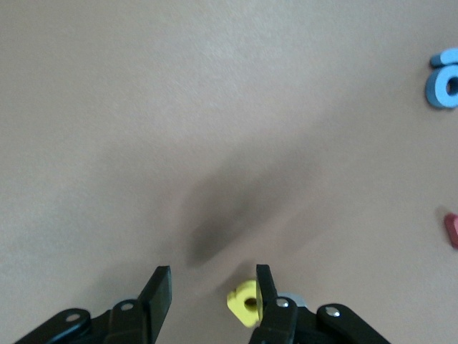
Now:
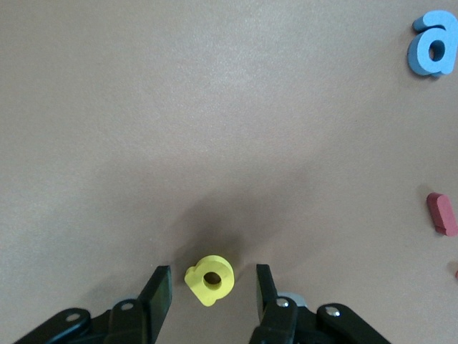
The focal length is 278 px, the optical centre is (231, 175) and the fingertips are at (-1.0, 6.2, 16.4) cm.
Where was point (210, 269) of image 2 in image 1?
[250, 295]
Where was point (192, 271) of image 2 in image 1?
[233, 298]
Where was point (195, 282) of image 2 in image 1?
[238, 307]
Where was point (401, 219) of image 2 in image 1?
[417, 235]
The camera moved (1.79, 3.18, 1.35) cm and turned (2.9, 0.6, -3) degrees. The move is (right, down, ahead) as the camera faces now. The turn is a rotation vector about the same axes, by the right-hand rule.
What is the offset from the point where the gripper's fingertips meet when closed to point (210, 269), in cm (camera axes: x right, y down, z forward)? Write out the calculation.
Match in image 1: (250, 295)
Lens distortion: small
Without the rotation = (250, 295) rotated by (-2.9, -0.6, 3) degrees = (241, 313)
Disparity in y = 313 - 269 = 44 px
Pixels from centre = 313 - 175 = 138 px
Depth = (focal length * move down - pixels from centre * move ahead) / disparity = (278 * 3.18 - 138 * 1.35) / 44 = (884.04 - 186.3) / 44 = 697.74 / 44 = 15.9 cm
Right of the camera = (x - centre x) * depth / focal length = (210 - 231) * 15.9 / 278 = -1.2 cm
Down from the camera = (y - centre y) * depth / focal length = (269 - 175) * 15.9 / 278 = 5.4 cm
Offset = (right, down, depth) - fingertips = (-1.2, 5.4, 15.9) - (-1.0, 6.2, 16.4) = (-0.2, -0.8, -0.5) cm
Between the fingers? yes
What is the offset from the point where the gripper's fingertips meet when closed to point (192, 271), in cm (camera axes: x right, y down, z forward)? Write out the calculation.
Match in image 1: (233, 298)
Lens distortion: small
Without the rotation = (233, 298) rotated by (-2.9, -0.6, 3) degrees = (223, 315)
Disparity in y = 315 - 271 = 44 px
Pixels from centre = 315 - 175 = 140 px
Depth = (focal length * move down - pixels from centre * move ahead) / disparity = (278 * 3.18 - 140 * 1.35) / 44 = (884.04 - 189) / 44 = 695.04 / 44 = 15.8 cm
Right of the camera = (x - centre x) * depth / focal length = (192 - 231) * 15.8 / 278 = -2.2 cm
Down from the camera = (y - centre y) * depth / focal length = (271 - 175) * 15.8 / 278 = 5.5 cm
Offset = (right, down, depth) - fingertips = (-2.2, 5.5, 15.8) - (-1.0, 6.2, 16.4) = (-1.2, -0.7, -0.6) cm
Between the fingers? yes
